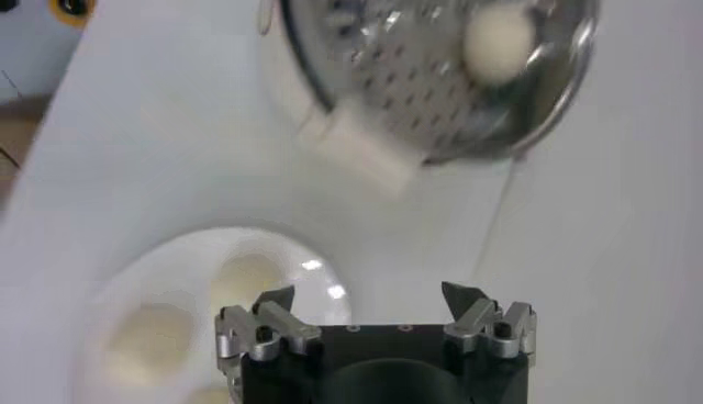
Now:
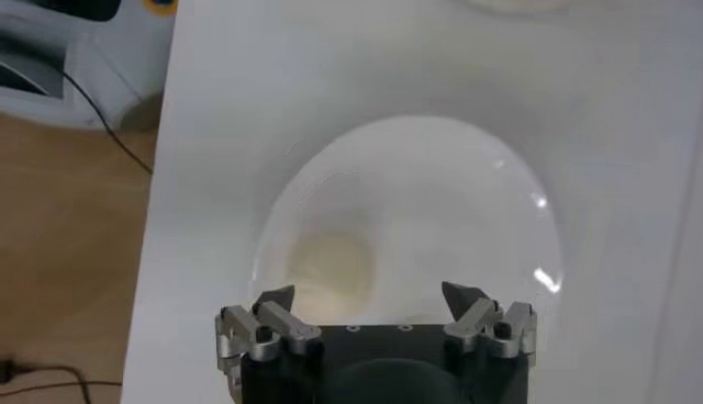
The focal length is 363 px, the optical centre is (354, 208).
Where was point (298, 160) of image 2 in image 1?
[142, 242]
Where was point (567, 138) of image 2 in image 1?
[378, 253]
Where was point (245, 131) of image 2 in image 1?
[97, 210]
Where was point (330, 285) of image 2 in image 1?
[149, 350]
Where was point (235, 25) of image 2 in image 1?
[107, 121]
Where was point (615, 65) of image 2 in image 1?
[425, 203]
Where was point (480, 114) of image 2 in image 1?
[311, 226]
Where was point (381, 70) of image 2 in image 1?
[234, 179]
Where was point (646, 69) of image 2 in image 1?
[447, 210]
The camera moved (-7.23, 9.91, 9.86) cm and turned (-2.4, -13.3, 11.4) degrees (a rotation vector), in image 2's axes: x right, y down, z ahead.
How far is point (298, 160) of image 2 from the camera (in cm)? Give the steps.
Same point in image 1: (142, 242)
Lens distortion: small
Without the rotation = (142, 242) rotated by (2.4, 13.3, -11.4) degrees = (251, 254)
Disparity in y = 254 - 160 = 94 px
Pixels from centre = 254 - 208 = 46 px
Depth = (focal length · move down - pixels from centre · move ahead) / disparity = (363 · 9.91 - 46 · 9.86) / 94 = (3597.33 - 453.56) / 94 = 3143.77 / 94 = 33.4 cm
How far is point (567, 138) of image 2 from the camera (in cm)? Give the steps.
Same point in image 1: (378, 253)
Lens distortion: small
Without the rotation = (378, 253) rotated by (2.4, 13.3, -11.4) degrees = (472, 225)
Disparity in x = 472 - 567 = -95 px
Pixels from centre = 472 - 354 = 118 px
Depth = (focal length · move right - pixels from centre · move ahead) / disparity = (363 · (-7.23) - 118 · 9.86) / (-95) = (-2624.49 - 1163.48) / (-95) = -3787.97 / (-95) = 39.9 cm
